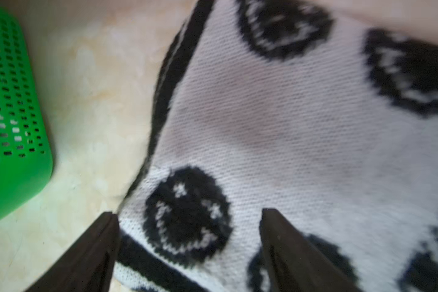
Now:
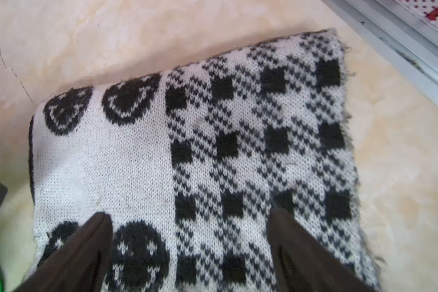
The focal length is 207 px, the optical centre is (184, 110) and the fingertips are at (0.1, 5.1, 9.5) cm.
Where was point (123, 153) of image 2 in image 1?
[368, 148]
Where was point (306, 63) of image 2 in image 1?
out of view
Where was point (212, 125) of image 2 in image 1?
out of view
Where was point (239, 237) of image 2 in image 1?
out of view
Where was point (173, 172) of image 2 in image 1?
out of view
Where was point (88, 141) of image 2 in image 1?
[307, 93]
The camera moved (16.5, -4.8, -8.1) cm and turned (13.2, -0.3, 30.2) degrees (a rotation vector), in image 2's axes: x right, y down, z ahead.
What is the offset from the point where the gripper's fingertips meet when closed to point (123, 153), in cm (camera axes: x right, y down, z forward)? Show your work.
Same point in image 1: (368, 148)
Lens distortion: small
Without the rotation = (368, 148) rotated by (-13.2, 0.3, -30.2) degrees = (379, 95)
Parallax in x = 379 - 123 = 256 px
Pixels from centre = 379 - 184 = 195 px
Depth = (focal length * move right - pixels from centre * move ahead) / parallax = (207 * 16.5 - 195 * (-8.1)) / 256 = (3415.5 - (-1579.5)) / 256 = 4995 / 256 = 19.5 cm
Right of the camera ≈ -5.7 cm
Down from the camera ≈ 3.8 cm
From the fingertips = (right, down, depth) - fingertips = (-5.7, 3.8, 19.5) - (0.1, 5.1, 9.5) = (-5.8, -1.3, 10.0) cm
Between the fingers? no
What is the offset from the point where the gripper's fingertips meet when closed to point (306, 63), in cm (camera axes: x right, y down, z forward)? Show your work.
Same point in image 1: out of view, so can't triangulate
Depth ≈ 16.4 cm
Right of the camera ≈ 9.7 cm
Down from the camera ≈ -3.5 cm
From the fingertips = (right, down, depth) - fingertips = (9.7, -3.5, 16.4) - (0.1, 5.1, 9.5) = (9.6, -8.6, 6.9) cm
Between the fingers? no
